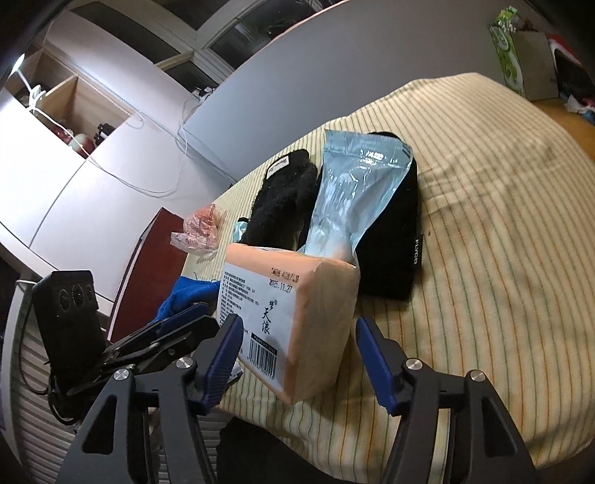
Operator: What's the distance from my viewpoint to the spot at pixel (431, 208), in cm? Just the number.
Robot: 15.2
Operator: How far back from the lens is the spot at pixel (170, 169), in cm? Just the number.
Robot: 64.4
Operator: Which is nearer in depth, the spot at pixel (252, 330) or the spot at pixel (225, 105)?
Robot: spot at pixel (252, 330)
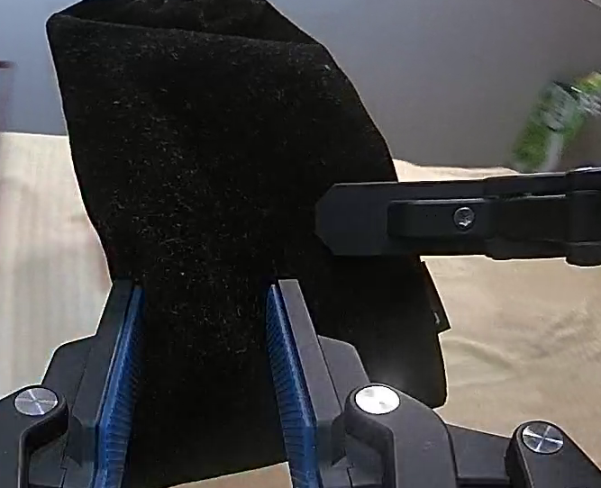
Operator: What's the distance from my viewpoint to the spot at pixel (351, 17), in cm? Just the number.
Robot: 77.1
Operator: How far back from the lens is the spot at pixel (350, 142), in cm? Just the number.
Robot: 17.1
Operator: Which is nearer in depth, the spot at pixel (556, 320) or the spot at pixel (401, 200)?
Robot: spot at pixel (401, 200)
